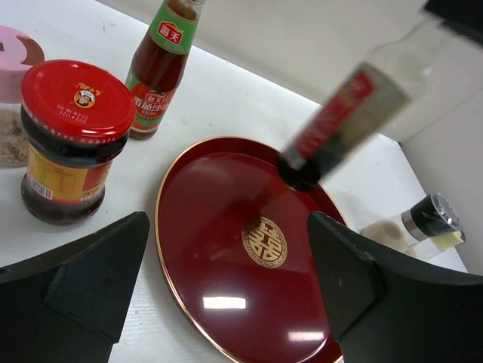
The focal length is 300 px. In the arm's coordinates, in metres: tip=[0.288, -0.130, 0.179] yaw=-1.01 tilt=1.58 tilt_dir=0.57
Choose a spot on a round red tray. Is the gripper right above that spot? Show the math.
Round red tray: at (227, 303)
Where the gripper would land: (133, 307)
Gap right in the image ≈ 0.094 m
Gap up in the image ≈ 0.019 m
Image right, in the arm's axes = (cos(yaw), sin(yaw)) = (cos(-1.01), sin(-1.01)) = (0.532, -0.847)
Image up, in the arm's axes = (-sin(yaw), cos(yaw)) = (0.847, 0.532)
Move = gap right × image right + gap up × image up = 0.094 × (0.532, -0.847) + 0.019 × (0.847, 0.532) = (0.066, -0.070) m
Target = tip + move = (0.288, -0.130) + (0.066, -0.070) = (0.354, -0.200) m
Length of the move = √(0.066² + (-0.070)²) = 0.096 m
Lined up (within 0.02 m)? 0.096 ≥ 0.02, so no
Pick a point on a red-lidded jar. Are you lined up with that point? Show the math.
Red-lidded jar: at (72, 136)
Where the gripper would land: (133, 307)
Gap right in the image ≈ -0.085 m
Gap up in the image ≈ 0.050 m
Image right, in the arm's axes = (cos(yaw), sin(yaw)) = (cos(-1.01), sin(-1.01)) = (0.532, -0.847)
Image up, in the arm's axes = (-sin(yaw), cos(yaw)) = (0.847, 0.532)
Move = gap right × image right + gap up × image up = -0.085 × (0.532, -0.847) + 0.050 × (0.847, 0.532) = (-0.003, 0.099) m
Target = tip + move = (0.288, -0.130) + (-0.003, 0.099) = (0.285, -0.031) m
Length of the move = √((-0.003)² + 0.099²) = 0.099 m
Lined up (within 0.02 m)? 0.099 ≥ 0.02, so no
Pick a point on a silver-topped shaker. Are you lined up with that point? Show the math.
Silver-topped shaker: at (430, 219)
Where the gripper would land: (133, 307)
Gap right in the image ≈ 0.355 m
Gap up in the image ≈ 0.146 m
Image right, in the arm's axes = (cos(yaw), sin(yaw)) = (cos(-1.01), sin(-1.01)) = (0.532, -0.847)
Image up, in the arm's axes = (-sin(yaw), cos(yaw)) = (0.847, 0.532)
Move = gap right × image right + gap up × image up = 0.355 × (0.532, -0.847) + 0.146 × (0.847, 0.532) = (0.313, -0.223) m
Target = tip + move = (0.288, -0.130) + (0.313, -0.223) = (0.601, -0.353) m
Length of the move = √(0.313² + (-0.223)²) = 0.384 m
Lined up (within 0.02 m)? 0.384 ≥ 0.02, so no
